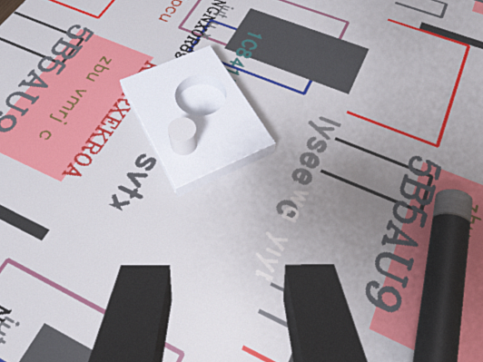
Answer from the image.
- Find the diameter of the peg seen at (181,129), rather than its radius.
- 1.4 centimeters.
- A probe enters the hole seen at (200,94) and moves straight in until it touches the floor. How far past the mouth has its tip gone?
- 0.9 centimeters.
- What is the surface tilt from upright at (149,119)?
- 90°.
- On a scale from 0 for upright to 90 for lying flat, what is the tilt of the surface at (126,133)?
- 90°.
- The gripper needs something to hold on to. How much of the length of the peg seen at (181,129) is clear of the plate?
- 1.4 centimeters.
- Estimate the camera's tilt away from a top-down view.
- 27°.
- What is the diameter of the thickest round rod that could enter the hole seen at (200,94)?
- 2.9 centimeters.
